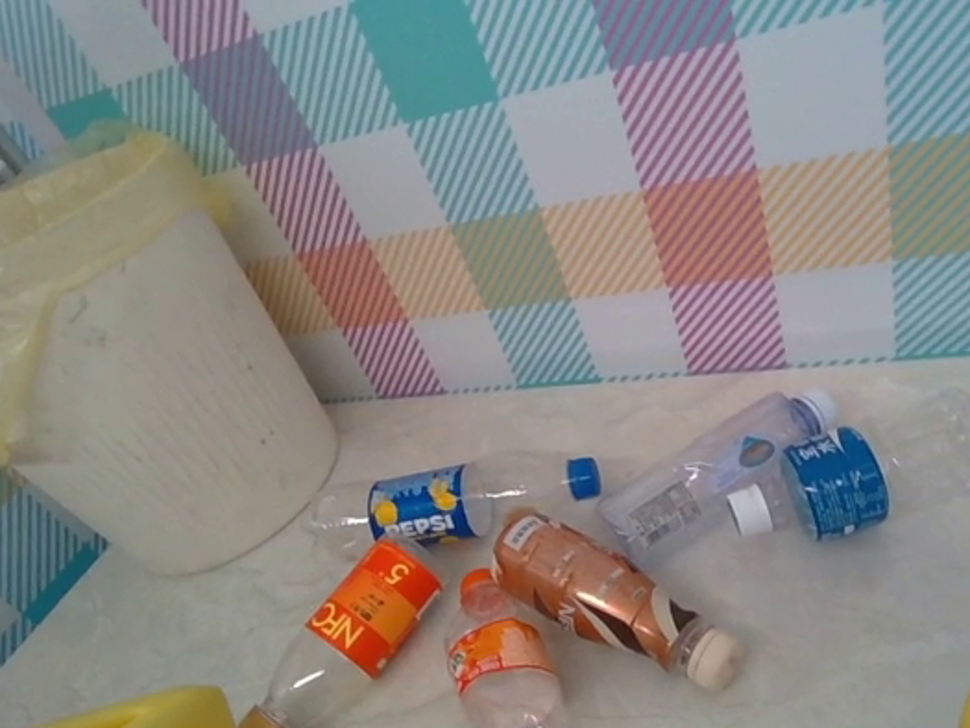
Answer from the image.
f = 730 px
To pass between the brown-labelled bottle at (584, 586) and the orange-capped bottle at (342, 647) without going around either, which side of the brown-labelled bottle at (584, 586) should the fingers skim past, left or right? left
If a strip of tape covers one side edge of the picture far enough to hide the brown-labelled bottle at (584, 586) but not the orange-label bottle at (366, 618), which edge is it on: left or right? right
